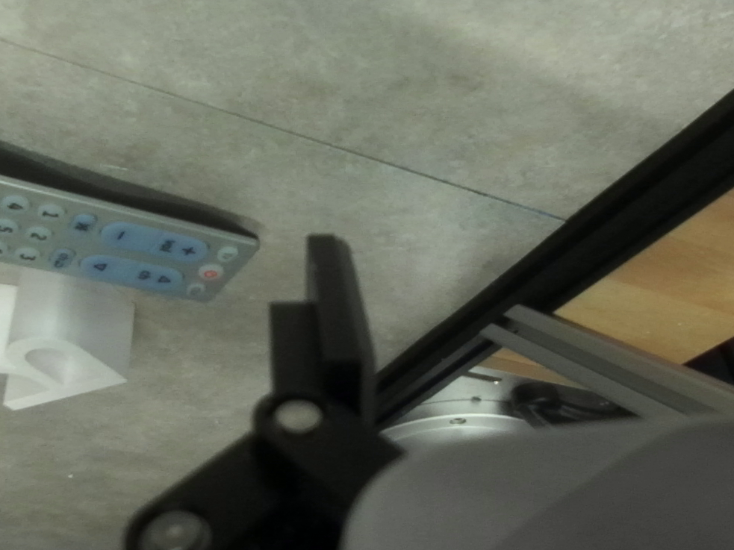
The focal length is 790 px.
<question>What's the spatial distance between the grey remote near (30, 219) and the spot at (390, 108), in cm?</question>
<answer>~13.1 cm</answer>
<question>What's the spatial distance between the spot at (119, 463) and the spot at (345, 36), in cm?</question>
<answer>~38.0 cm</answer>
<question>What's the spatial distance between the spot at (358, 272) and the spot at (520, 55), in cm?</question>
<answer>~13.0 cm</answer>
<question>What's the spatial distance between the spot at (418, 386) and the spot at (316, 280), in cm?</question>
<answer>~32.2 cm</answer>
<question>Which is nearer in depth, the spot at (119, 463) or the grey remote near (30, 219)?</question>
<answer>the grey remote near (30, 219)</answer>
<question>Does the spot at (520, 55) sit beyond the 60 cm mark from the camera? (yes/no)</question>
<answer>no</answer>
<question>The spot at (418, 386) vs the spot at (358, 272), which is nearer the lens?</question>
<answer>the spot at (358, 272)</answer>
